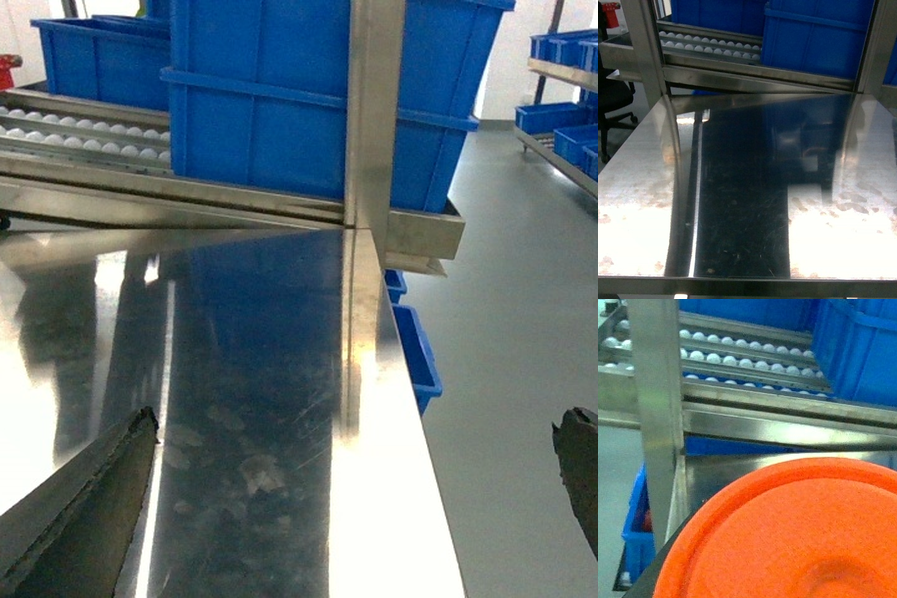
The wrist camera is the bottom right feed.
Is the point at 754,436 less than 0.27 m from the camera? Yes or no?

No.

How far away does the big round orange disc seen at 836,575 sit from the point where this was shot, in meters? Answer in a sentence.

The depth of the big round orange disc seen at 836,575 is 0.073 m.

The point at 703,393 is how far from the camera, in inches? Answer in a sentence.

The distance between the lens and the point at 703,393 is 26.0 in.

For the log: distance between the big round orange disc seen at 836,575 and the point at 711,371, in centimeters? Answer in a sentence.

Going straight from the big round orange disc seen at 836,575 to the point at 711,371 covers 77.5 cm.

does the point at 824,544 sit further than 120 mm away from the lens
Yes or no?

No.

